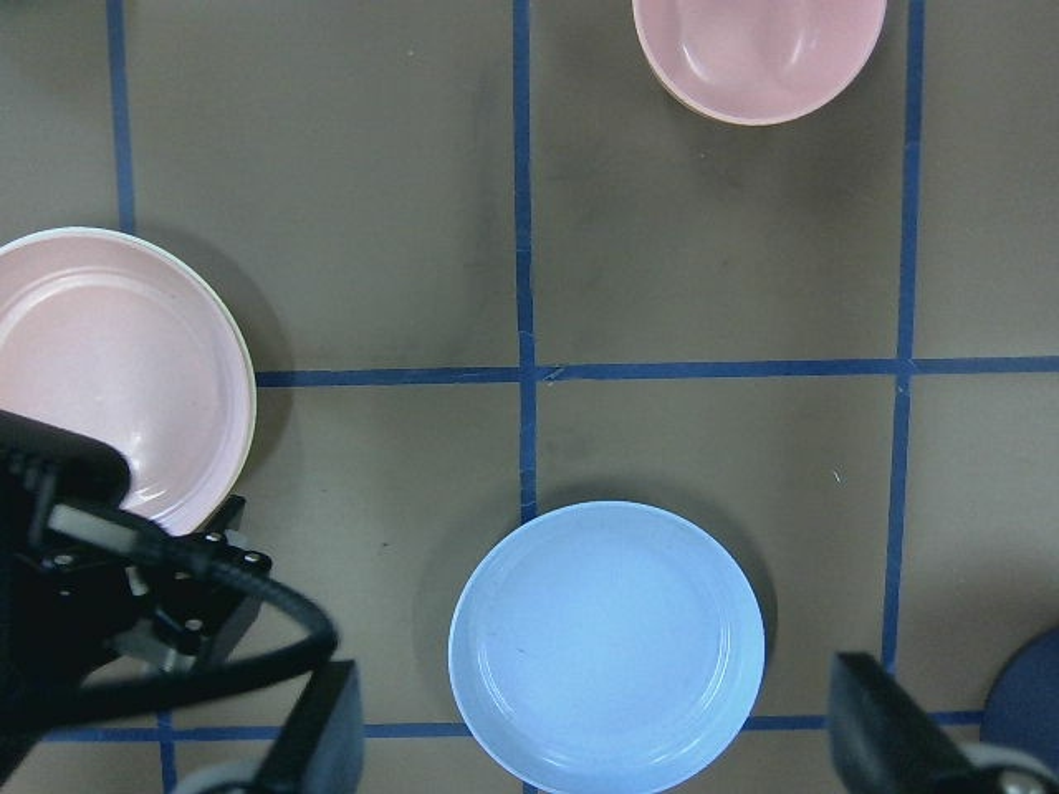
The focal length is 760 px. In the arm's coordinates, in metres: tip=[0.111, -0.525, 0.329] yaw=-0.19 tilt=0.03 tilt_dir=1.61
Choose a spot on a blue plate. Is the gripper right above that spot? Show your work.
Blue plate: pixel (608, 632)
Where the gripper would land: (556, 452)
Error right in the picture ≈ 0.033 m
Error up in the picture ≈ -0.122 m
Picture right, in the arm's axes = (cos(yaw), sin(yaw)) = (cos(-0.19), sin(-0.19)) = (0.982, -0.189)
Picture up, in the arm's axes = (-sin(yaw), cos(yaw)) = (0.189, 0.982)
Move = error right × picture right + error up × picture up = 0.033 × (0.982, -0.189) + (-0.122) × (0.189, 0.982) = (0.009, -0.126) m
New position = tip + move = (0.111, -0.525) + (0.009, -0.126) = (0.120, -0.651) m
Length of the move = √(0.009² + (-0.126)²) = 0.126 m
Lined up (within 0.02 m)? 0.126 ≥ 0.02, so no
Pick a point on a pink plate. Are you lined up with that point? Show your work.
Pink plate: pixel (748, 62)
Where the gripper would land: (556, 452)
Error right in the picture ≈ 0.118 m
Error up in the picture ≈ 0.239 m
Picture right, in the arm's axes = (cos(yaw), sin(yaw)) = (cos(-0.19), sin(-0.19)) = (0.982, -0.189)
Picture up, in the arm's axes = (-sin(yaw), cos(yaw)) = (0.189, 0.982)
Move = error right × picture right + error up × picture up = 0.118 × (0.982, -0.189) + 0.239 × (0.189, 0.982) = (0.161, 0.212) m
New position = tip + move = (0.111, -0.525) + (0.161, 0.212) = (0.272, -0.313) m
Length of the move = √(0.161² + 0.212²) = 0.266 m
Lined up (within 0.02 m)? 0.266 ≥ 0.02, so no
